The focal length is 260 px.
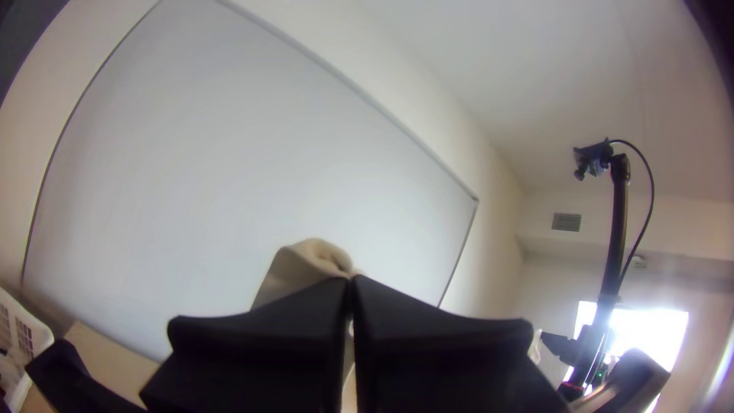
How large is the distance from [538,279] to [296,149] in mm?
1973

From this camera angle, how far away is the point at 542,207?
1.58 meters

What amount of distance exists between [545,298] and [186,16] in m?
2.68

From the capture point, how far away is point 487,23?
82.4cm

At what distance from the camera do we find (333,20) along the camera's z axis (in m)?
0.92

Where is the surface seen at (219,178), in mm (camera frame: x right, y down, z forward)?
(-412, -106, 767)

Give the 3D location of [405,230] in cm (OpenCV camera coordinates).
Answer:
(25.0, 8.3, 113.7)

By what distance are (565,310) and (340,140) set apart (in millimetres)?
1954

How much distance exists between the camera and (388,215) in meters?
1.09

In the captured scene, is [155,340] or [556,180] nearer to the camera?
[155,340]

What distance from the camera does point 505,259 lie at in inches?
63.81

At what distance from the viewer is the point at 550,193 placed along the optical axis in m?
1.56

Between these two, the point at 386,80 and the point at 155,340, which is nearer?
the point at 155,340

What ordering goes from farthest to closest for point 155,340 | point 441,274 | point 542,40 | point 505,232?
point 505,232 → point 441,274 → point 542,40 → point 155,340

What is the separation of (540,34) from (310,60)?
1017mm

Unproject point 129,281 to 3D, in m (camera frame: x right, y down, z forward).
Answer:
(-0.710, 0.225, 0.615)

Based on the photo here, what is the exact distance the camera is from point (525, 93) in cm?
104.2

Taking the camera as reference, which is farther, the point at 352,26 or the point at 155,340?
the point at 352,26

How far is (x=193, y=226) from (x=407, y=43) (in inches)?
49.59

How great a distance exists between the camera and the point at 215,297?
76.6 centimetres

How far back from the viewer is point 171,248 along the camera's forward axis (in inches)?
27.29

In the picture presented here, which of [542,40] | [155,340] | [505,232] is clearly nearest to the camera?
[155,340]

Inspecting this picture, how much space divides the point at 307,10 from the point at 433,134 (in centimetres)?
82.6
